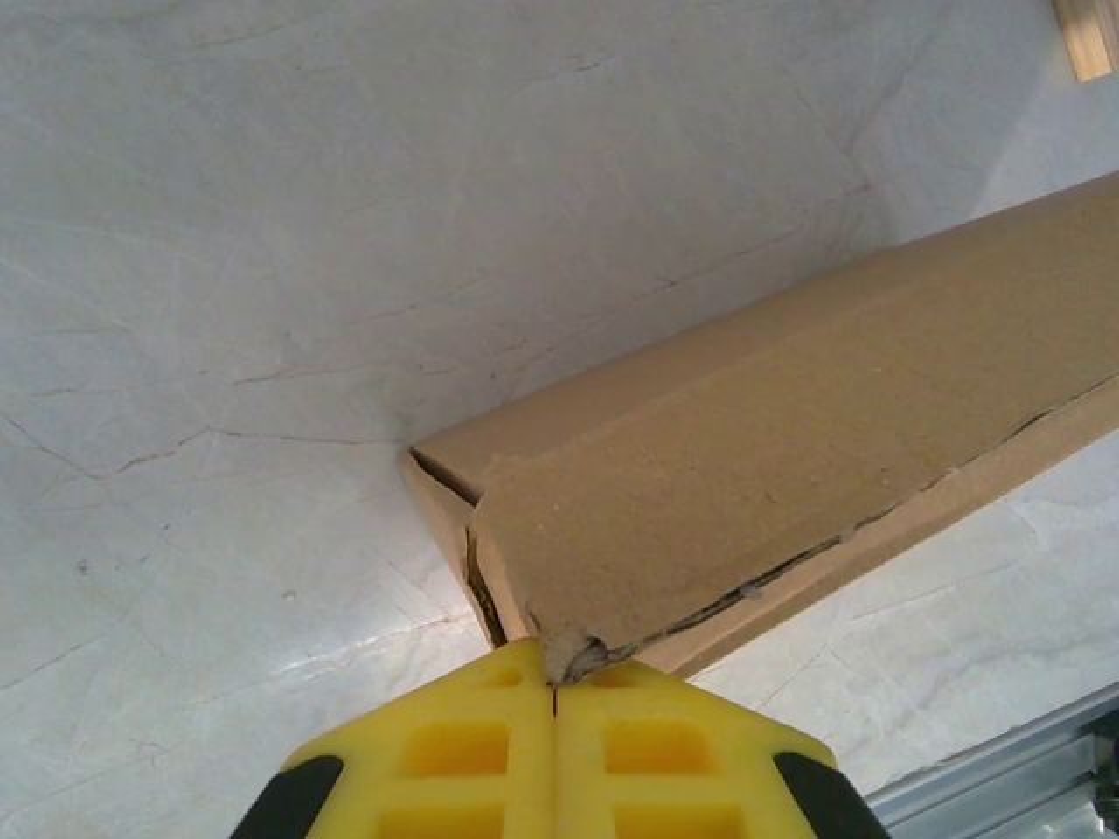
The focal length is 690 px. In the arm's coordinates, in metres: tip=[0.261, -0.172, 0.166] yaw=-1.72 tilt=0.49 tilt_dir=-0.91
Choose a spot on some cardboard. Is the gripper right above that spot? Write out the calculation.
Cardboard: pixel (670, 499)
Where the gripper would land: (401, 482)
Offset right in the picture ≈ 0.013 m
Offset up in the picture ≈ 0.025 m (measured in the arm's xy plane; from this camera angle, the point appears below the landing spot)
Picture right, in the arm's axes = (cos(yaw), sin(yaw)) = (cos(-1.72), sin(-1.72)) = (-0.149, -0.989)
Picture up, in the arm's axes = (-sin(yaw), cos(yaw)) = (0.989, -0.149)
Move = offset right × picture right + offset up × picture up = 0.013 × (-0.149, -0.989) + 0.025 × (0.989, -0.149) = (0.023, -0.017) m
Goal = tip + move = (0.261, -0.172) + (0.023, -0.017) = (0.284, -0.189) m
Length of the move = √(0.023² + (-0.017)²) = 0.029 m
Lined up (within 0.02 m)? 0.029 ≥ 0.02, so no
